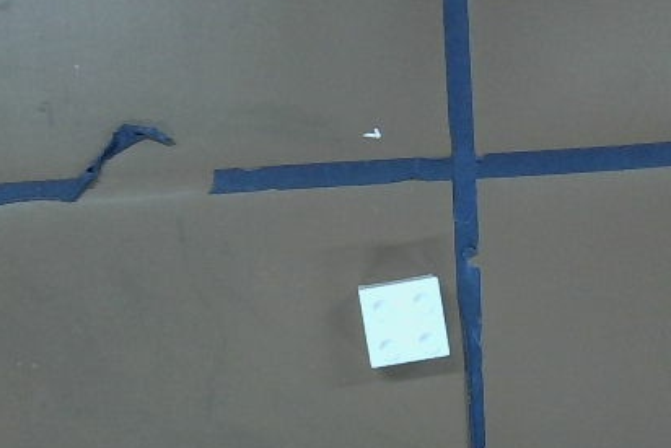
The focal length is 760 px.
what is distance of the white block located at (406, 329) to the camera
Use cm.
Somewhere near 31.2 centimeters.
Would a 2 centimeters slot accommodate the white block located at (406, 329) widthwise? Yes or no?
No.
